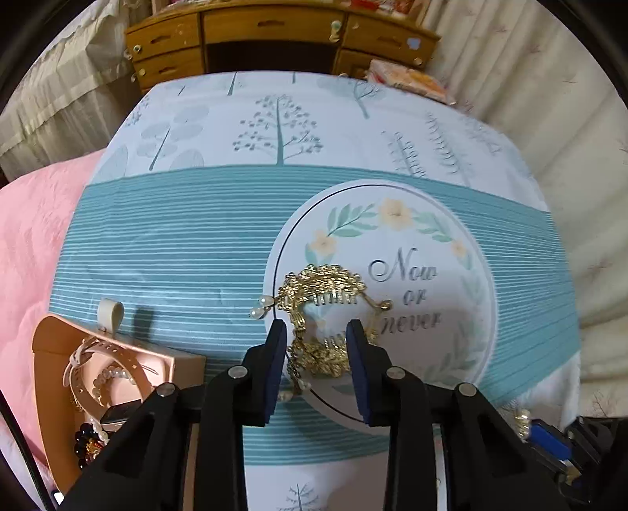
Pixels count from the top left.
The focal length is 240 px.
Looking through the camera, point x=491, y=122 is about 42.8 cm away.
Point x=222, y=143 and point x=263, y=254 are 12.6 cm apart.
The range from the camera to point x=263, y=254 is 16.5 cm.
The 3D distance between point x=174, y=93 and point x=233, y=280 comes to 29.3 cm.
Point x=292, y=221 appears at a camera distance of 17.7 cm.
